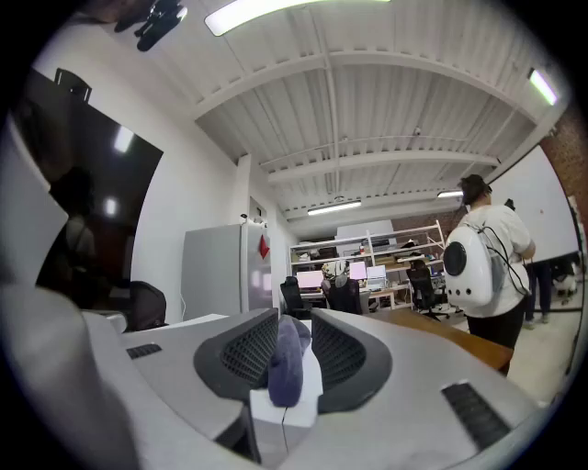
What's the camera depth reading for the spot at pixel 296,188 in metres?
2.9 meters

Find the depth of the spot at pixel 366,275. (in metres)
2.6 meters

The spot at pixel 325,189 — depth in metres?
3.0 meters

When you look at this picture and think about how far things are from the camera, which would you say is nearer, the spot at pixel 407,163 or the spot at pixel 357,238?
The spot at pixel 407,163

Which is farther away in this picture, the spot at pixel 201,134 or the spot at pixel 370,183?
The spot at pixel 370,183

